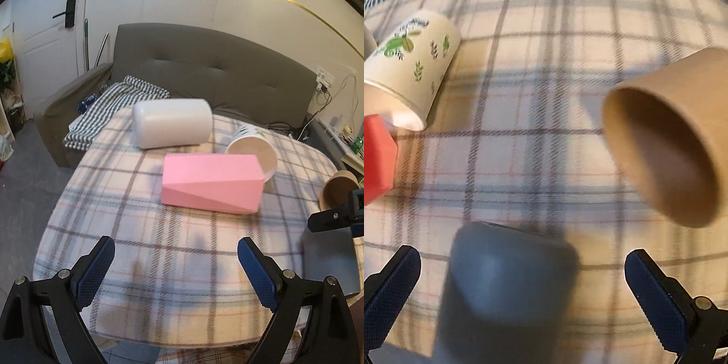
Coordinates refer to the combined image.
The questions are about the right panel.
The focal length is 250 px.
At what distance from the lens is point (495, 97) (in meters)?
0.18

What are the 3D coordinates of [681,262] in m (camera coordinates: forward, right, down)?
(0.151, 0.098, 0.057)

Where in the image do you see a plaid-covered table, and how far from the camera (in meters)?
(544, 29), 0.184 meters

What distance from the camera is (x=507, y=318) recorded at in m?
0.10

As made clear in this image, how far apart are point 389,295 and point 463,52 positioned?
0.638 feet

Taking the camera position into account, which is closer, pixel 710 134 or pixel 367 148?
pixel 710 134

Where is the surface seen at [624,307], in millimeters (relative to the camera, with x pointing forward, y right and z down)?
(148, 56, 86)

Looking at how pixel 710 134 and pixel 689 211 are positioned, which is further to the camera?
pixel 689 211

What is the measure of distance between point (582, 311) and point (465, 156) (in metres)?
0.14

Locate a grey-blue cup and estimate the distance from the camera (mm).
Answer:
(502, 317), 102 mm

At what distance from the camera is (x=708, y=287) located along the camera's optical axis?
0.15 meters

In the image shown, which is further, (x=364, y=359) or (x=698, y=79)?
(x=698, y=79)

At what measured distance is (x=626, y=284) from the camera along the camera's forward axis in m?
0.15

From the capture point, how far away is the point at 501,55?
18.2cm

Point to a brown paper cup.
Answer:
(688, 133)

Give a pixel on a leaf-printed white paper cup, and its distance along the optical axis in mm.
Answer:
[404,69], 123 mm

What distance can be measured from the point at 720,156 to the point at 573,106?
114 mm

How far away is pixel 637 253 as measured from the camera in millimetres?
101

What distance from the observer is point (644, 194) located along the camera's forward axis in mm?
158

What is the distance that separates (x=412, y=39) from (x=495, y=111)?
82 millimetres

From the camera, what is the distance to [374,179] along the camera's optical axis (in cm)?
14.8
